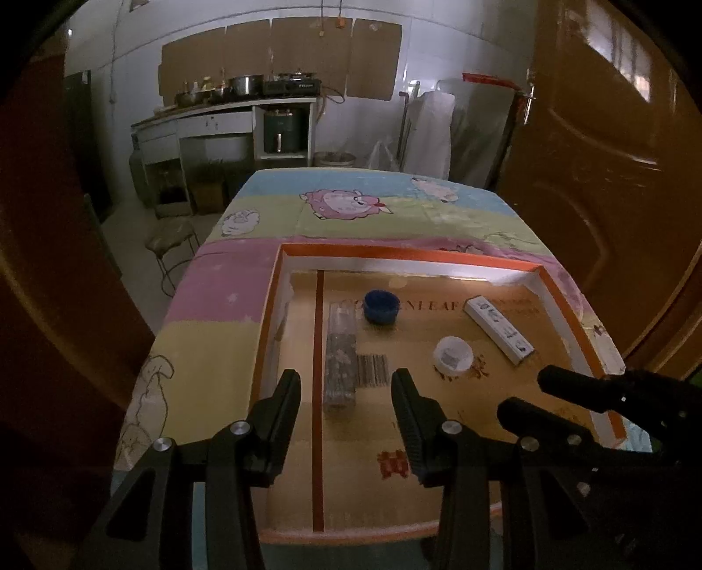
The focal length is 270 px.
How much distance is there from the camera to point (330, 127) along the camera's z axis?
158.8 centimetres

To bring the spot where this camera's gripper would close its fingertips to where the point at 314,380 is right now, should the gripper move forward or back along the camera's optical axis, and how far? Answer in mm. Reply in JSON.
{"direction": "forward", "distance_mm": 49}

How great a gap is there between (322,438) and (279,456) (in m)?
0.087

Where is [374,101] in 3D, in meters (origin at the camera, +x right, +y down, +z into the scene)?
(0.181, -1.436, 1.482)

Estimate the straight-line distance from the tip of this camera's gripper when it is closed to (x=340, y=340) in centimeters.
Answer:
5.1

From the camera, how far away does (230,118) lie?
1118 mm

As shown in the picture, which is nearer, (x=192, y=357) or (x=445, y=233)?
(x=192, y=357)

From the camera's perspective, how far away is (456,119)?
1.411m

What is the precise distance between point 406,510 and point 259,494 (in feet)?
0.284

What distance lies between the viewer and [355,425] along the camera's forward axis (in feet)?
0.532

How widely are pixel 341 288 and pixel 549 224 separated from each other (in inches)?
30.99

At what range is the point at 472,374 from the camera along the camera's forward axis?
19.1 cm

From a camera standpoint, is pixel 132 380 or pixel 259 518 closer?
pixel 259 518

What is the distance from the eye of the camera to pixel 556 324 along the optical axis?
0.759 feet

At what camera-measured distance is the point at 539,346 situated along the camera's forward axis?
0.215 meters

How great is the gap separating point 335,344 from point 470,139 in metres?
1.584

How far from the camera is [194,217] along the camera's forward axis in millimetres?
1545

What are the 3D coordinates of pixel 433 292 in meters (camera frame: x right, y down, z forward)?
(0.083, -0.014, 0.253)

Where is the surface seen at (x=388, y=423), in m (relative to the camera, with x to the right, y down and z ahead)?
(0.026, 0.077, 0.164)

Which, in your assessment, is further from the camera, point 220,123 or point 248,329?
point 220,123

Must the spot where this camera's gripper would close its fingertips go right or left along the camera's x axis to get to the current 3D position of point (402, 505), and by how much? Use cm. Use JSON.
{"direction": "right", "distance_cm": 3.3}

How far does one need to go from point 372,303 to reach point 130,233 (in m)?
2.034

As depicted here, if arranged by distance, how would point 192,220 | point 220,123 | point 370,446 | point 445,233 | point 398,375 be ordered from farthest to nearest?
1. point 192,220
2. point 220,123
3. point 445,233
4. point 370,446
5. point 398,375

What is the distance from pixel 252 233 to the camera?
30.4cm

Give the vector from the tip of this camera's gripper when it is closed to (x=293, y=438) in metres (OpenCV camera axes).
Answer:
(-0.034, 0.048, 0.022)

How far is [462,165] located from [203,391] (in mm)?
1639

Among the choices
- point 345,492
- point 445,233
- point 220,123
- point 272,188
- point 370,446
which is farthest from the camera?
point 220,123
